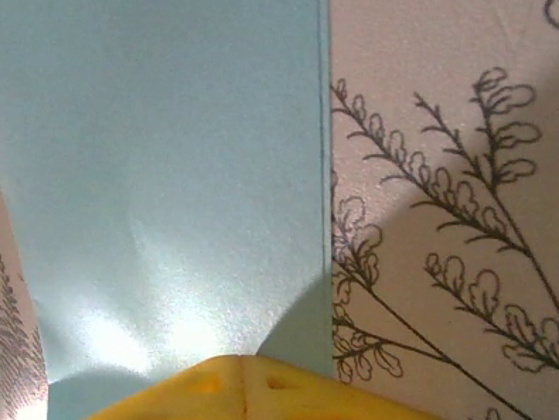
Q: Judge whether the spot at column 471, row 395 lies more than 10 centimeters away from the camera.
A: No
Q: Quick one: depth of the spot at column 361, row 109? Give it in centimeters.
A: About 6.2 centimeters
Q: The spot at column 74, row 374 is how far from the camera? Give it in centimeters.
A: About 15.2 centimeters
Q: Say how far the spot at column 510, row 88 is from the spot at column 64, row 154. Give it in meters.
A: About 0.088 meters
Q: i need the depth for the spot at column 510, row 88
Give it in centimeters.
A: About 5.1 centimeters
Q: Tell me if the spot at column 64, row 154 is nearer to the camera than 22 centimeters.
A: Yes
